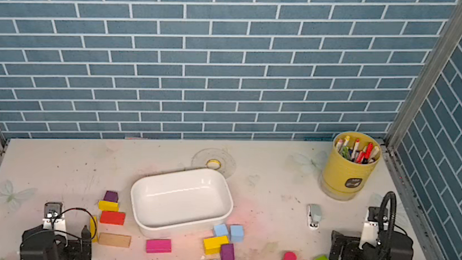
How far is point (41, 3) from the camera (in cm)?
94.0
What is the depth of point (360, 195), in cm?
110.4
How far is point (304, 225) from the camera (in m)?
1.050
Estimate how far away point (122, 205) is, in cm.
108.1
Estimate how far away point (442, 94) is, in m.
1.060
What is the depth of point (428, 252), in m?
1.025
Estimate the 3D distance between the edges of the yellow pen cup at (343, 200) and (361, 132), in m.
0.182
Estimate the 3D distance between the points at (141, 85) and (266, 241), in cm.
52.8
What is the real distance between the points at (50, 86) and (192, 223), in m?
0.537
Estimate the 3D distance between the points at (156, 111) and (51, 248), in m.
0.572
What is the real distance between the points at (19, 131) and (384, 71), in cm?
104.6
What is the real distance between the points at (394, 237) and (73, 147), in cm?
87.2
